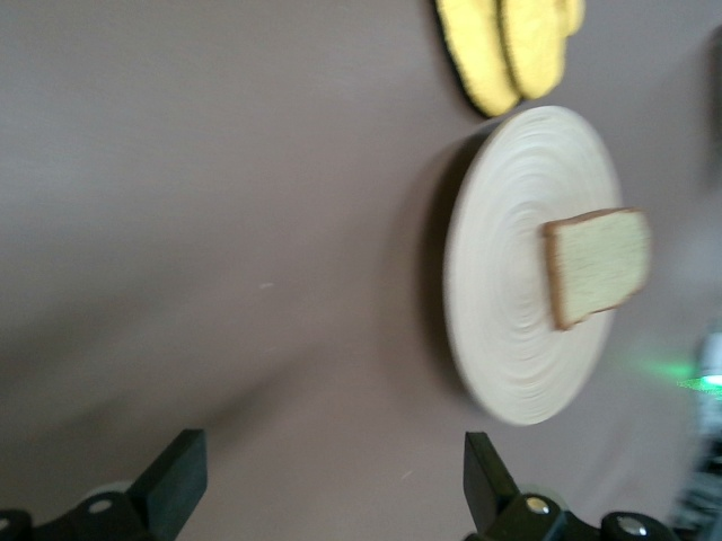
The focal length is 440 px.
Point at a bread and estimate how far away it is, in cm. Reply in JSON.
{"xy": [598, 250], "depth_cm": 46.4}
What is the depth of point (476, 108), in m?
0.383
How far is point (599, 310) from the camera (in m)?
0.480
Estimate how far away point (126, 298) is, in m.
0.226
